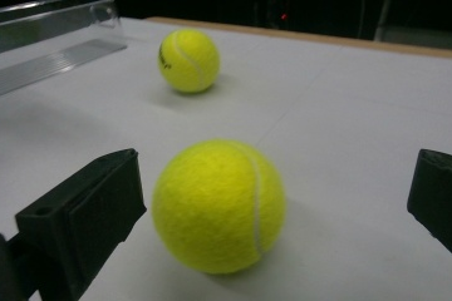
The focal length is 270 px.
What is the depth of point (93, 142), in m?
0.244
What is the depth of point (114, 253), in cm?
15.7
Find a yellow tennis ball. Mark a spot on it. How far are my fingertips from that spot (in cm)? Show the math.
Where the fingertips would meet: at (273, 166), depth ≈ 11.2 cm
Yellow tennis ball: at (220, 200), depth ≈ 11.5 cm
Ahead = object depth - fingertip depth = 11.5 - 11.2 = 0.3 cm
Right of the fingertips ≈ -2.2 cm
Down from the fingertips ≈ 1.4 cm
Distance = sqrt(ahead^2 + right^2 + down^2) = sqrt(0.3^2 + (-2.2)^2 + 1.4^2) = 2.6 cm
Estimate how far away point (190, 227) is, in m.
0.115
